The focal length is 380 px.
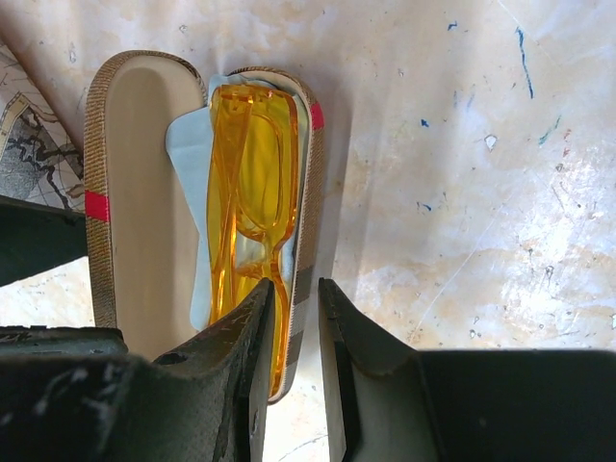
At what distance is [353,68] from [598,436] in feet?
0.494

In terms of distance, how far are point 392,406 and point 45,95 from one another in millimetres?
268

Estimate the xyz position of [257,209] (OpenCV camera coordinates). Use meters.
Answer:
(-0.019, -0.009, 0.140)

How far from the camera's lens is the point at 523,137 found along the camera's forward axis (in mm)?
139

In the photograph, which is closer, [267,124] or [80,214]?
[267,124]

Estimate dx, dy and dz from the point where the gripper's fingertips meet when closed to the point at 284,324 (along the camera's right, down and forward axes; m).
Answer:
(-0.006, 0.018, 0.010)

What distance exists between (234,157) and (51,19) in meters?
0.165

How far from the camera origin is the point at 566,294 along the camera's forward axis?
0.148 meters

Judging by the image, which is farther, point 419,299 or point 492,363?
point 419,299

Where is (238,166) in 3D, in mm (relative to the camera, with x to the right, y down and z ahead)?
(-25, -24, 137)

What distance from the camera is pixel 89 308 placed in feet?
0.884

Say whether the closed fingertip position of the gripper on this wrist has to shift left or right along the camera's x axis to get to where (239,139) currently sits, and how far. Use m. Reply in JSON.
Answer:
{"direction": "left", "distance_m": 0.021}

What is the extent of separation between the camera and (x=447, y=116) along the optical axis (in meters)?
0.147

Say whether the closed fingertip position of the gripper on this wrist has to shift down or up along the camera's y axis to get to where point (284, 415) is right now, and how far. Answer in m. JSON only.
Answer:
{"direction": "down", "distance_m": 0.088}

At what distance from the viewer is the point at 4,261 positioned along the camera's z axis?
16.3 cm

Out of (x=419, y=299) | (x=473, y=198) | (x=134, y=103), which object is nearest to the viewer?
(x=134, y=103)

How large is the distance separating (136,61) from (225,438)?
116 millimetres

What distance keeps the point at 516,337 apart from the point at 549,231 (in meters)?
0.048

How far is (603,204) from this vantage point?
13.5 centimetres

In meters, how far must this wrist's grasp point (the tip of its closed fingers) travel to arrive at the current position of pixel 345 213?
0.044

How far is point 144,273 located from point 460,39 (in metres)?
0.152

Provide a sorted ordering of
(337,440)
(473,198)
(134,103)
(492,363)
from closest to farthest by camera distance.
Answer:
(492,363)
(337,440)
(134,103)
(473,198)

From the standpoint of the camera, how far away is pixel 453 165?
0.151 meters

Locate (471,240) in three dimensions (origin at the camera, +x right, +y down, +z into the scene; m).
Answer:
(0.068, 0.002, 0.156)

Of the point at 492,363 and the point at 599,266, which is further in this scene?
the point at 599,266

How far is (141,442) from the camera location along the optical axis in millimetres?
35

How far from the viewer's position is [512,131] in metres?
0.139
